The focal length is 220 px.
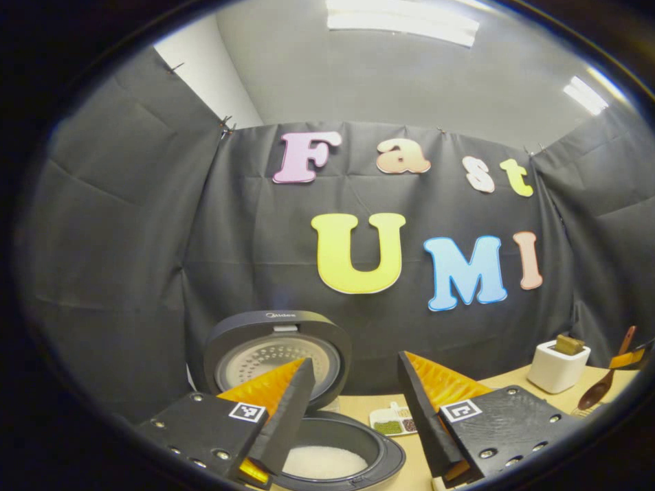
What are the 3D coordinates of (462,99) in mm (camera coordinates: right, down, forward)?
(1381, -1836, 1522)

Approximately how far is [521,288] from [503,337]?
0.27m

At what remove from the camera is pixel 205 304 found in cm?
72.1

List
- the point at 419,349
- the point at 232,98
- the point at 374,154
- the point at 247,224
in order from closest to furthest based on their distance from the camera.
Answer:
the point at 419,349 < the point at 247,224 < the point at 374,154 < the point at 232,98

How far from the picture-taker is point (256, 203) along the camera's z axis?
866 mm

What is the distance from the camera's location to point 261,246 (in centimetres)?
80.1

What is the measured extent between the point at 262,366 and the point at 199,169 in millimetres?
989

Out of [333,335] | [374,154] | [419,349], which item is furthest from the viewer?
[374,154]

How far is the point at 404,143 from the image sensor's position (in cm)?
95.6

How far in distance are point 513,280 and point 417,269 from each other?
48.2 centimetres

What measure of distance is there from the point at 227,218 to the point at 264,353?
0.71 m

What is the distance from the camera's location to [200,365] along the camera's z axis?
64.9cm

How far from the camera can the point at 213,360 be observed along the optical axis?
8.87 inches

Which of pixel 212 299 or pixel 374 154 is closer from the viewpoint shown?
pixel 212 299

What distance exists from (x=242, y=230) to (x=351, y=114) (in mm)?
2322

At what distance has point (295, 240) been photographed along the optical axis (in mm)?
807

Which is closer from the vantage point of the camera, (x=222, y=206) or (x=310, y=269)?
(x=310, y=269)

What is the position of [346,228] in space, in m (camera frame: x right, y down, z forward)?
(0.068, -0.073, 0.811)

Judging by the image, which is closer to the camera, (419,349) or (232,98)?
(419,349)

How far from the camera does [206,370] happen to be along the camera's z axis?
21.8cm

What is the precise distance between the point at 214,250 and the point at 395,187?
2.623 ft

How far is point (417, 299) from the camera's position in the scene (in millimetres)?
724

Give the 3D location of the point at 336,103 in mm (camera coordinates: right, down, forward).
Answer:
(43, -1892, 2071)
